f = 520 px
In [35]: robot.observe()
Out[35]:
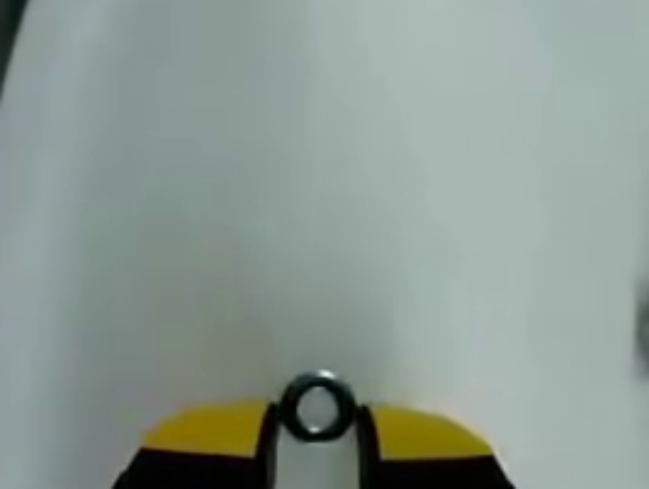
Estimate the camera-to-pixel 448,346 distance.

5.2 in

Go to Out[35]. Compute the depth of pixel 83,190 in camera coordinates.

5.3 in

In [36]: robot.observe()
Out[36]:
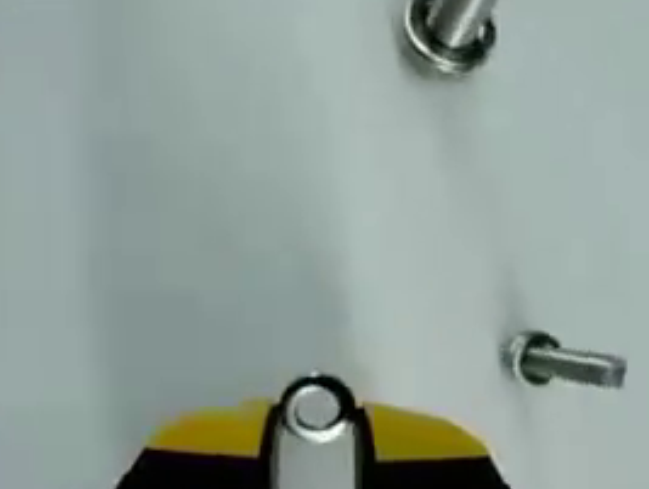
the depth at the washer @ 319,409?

5.3 in

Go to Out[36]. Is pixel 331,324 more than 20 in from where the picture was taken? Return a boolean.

false

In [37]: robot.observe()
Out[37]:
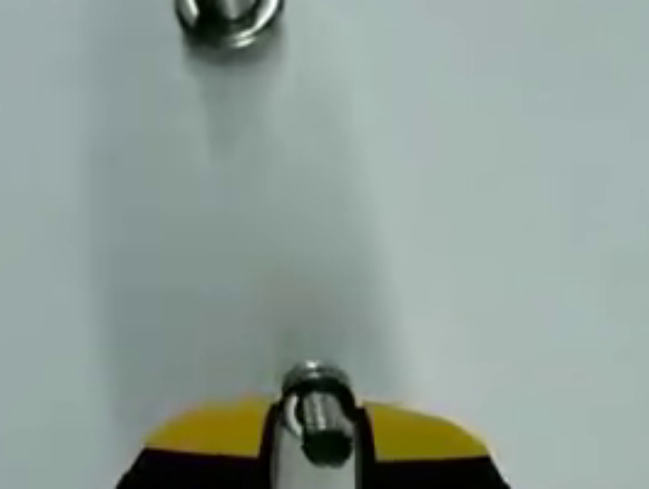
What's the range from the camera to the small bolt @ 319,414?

5.0 in

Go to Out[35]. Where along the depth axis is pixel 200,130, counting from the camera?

5.5 in

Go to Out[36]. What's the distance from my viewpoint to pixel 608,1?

7.8 in

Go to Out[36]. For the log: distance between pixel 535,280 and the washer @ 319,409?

3.7 in

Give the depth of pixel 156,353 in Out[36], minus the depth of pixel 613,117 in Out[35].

1.0 in

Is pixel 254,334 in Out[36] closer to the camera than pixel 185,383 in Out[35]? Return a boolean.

false

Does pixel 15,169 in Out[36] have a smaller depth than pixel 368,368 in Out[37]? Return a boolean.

false

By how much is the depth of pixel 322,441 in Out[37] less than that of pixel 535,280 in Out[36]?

2.2 in

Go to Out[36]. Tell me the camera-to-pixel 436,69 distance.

7.4 in

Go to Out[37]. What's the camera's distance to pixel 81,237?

6.0 in

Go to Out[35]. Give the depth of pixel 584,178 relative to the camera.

5.5 in

